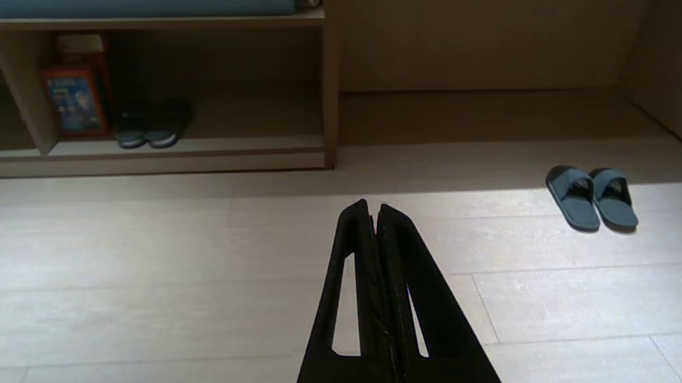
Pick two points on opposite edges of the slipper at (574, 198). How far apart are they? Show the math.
True size ≈ 10.6 cm
Opposite edges: (559, 207), (592, 189)
Size in pixels = sqrt((592 - 559)^2 + (207 - 189)^2) = 38 px
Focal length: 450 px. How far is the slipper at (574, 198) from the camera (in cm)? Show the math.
Distance = focal length * true size / size in pixels = 450 * 10.6 / 38 = 125.5 cm
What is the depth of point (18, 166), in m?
1.268
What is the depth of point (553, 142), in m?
1.489
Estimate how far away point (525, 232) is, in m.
1.151
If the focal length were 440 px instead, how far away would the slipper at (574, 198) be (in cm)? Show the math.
Distance = focal length * true size / size in pixels = 440 * 10.6 / 38 = 122.7 cm
